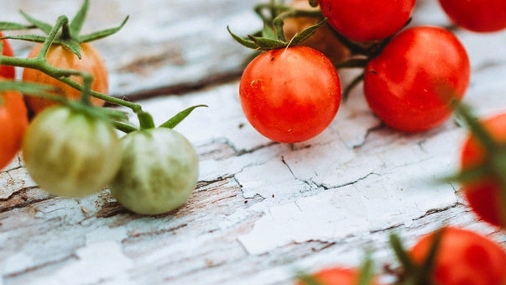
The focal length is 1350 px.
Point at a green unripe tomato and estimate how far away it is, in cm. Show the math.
Pixel: (71, 151)
Opposite edges: (23, 134), (117, 169)
Size in the image = √((117 - 23)² + (169 - 134)²) = 100 px
True size ≈ 2.2 cm
Depth = focal length × true size / size in the image = 1350 × 2.2 / 100 = 29.7 cm
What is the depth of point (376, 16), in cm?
33.3
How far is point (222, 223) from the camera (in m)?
0.327
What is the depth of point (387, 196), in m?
0.337
